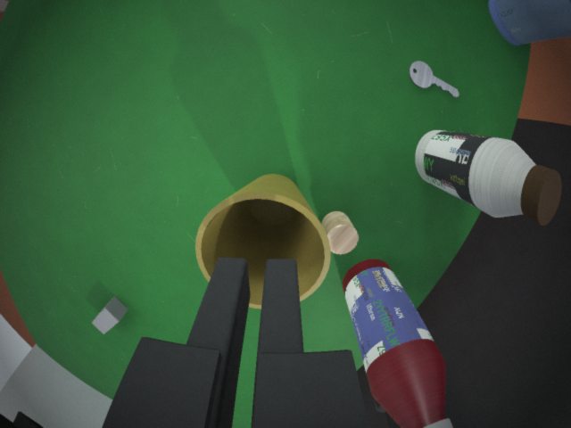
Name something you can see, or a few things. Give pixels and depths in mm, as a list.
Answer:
- bottle (395,347): 119 mm
- block (110,315): 224 mm
- key (427,78): 149 mm
- cylinder (340,233): 172 mm
- cup (266,234): 184 mm

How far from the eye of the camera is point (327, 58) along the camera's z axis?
152 millimetres

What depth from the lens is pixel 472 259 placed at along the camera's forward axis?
1.432 ft

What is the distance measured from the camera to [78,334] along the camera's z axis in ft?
1.000

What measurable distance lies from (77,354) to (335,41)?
0.791 m

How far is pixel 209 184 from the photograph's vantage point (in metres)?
0.190

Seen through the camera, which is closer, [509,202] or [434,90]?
[509,202]

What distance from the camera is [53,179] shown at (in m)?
0.187

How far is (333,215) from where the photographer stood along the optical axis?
190 millimetres

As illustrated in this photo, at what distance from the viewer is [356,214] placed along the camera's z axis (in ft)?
0.650

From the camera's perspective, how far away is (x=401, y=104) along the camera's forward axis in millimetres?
162

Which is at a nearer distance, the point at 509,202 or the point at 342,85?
the point at 509,202

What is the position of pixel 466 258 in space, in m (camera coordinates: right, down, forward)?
(0.458, 0.112, 0.459)

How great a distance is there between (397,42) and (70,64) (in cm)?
33.5

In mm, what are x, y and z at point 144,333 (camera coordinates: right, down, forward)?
(-210, 179, 271)

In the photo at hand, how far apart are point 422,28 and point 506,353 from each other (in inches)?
21.29

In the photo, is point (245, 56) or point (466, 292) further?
point (466, 292)

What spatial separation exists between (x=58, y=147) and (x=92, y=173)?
0.073 metres
